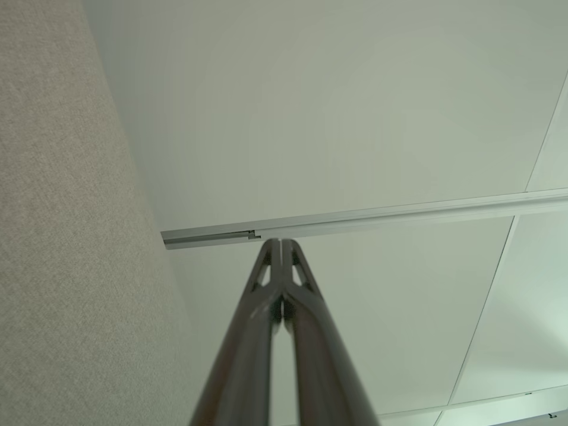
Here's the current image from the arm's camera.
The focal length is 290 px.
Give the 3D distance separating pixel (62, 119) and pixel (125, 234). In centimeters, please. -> 13.0 centimetres
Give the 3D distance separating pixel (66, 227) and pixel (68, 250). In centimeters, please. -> 1.7 centimetres
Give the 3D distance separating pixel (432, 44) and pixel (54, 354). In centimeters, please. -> 63.4 centimetres
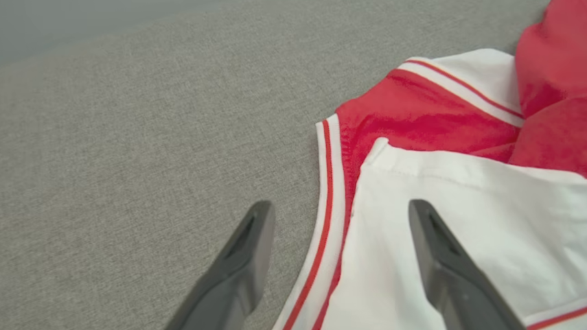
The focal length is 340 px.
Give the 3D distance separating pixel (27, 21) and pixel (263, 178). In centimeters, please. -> 49.5 centimetres
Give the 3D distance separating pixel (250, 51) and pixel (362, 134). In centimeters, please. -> 12.4 centimetres
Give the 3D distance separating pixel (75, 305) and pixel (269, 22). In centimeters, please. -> 24.4 centimetres
